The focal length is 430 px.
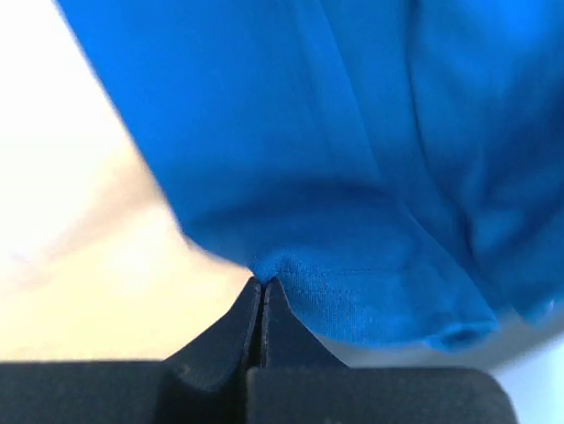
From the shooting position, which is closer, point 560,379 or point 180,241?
point 180,241

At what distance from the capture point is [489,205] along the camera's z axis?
8.44 inches

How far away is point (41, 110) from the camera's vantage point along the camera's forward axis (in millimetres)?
173

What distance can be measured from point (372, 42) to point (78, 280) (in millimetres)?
177

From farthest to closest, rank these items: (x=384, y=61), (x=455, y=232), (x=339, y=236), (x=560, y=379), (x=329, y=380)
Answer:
(x=560, y=379) > (x=455, y=232) > (x=384, y=61) > (x=339, y=236) > (x=329, y=380)

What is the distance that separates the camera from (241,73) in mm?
187

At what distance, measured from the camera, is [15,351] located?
21.2 cm

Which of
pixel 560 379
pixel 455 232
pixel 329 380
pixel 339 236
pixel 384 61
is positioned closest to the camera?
pixel 329 380

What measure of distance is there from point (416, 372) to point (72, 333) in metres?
0.225

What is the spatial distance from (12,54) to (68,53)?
0.020 meters

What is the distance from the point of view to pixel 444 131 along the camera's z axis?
219mm

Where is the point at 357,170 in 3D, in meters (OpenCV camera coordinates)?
(0.038, -0.021, 0.216)

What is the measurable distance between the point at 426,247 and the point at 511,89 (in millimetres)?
99

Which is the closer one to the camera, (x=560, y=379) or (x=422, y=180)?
(x=422, y=180)

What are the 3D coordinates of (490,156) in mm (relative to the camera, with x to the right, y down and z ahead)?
(108, -28, 223)

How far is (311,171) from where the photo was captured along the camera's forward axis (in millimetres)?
210

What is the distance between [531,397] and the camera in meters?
0.370

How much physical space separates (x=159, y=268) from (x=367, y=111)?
0.421 ft

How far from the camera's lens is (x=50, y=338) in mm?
215

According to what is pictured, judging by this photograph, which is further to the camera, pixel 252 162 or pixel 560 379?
pixel 560 379

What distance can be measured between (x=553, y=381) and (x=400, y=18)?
347 mm

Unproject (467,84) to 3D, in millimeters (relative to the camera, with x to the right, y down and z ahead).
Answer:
(90, -62, 211)

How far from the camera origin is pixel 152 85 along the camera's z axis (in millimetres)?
180
